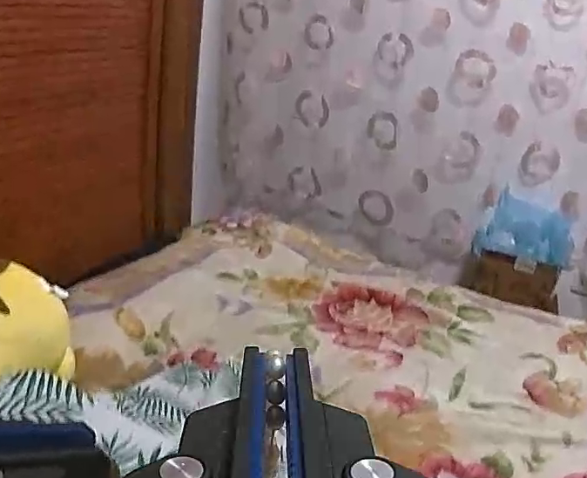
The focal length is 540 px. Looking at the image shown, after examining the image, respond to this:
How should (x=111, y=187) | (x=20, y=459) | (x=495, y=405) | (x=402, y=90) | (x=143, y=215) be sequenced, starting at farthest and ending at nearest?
(x=402, y=90), (x=143, y=215), (x=111, y=187), (x=495, y=405), (x=20, y=459)

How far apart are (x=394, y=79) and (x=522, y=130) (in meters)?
0.54

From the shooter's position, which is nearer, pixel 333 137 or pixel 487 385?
pixel 487 385

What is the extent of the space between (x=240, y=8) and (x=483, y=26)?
1034 mm

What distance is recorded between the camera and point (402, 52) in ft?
6.48

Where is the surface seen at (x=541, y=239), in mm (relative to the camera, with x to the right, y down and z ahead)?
(927, 3, 1861)

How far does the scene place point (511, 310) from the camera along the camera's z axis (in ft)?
4.30

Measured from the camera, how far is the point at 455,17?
6.061ft

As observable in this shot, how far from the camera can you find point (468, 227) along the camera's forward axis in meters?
2.07

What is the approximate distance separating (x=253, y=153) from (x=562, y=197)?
4.377 feet

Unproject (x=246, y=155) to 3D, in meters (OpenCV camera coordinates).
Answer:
(-0.214, -0.376, 2.406)

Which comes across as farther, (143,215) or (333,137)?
(333,137)

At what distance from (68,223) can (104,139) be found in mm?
224

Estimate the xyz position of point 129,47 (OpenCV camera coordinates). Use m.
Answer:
(-0.404, -0.473, 1.228)

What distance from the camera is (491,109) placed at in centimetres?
190.4

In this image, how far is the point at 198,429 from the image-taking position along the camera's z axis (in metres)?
0.10

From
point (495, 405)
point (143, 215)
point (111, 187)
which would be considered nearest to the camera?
point (495, 405)

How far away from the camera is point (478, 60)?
6.120ft

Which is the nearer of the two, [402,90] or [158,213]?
[158,213]

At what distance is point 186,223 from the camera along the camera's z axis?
2.44 metres

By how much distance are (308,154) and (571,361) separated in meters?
1.45

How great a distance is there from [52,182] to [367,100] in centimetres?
135.4

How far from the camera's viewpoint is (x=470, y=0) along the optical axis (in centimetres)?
180.3
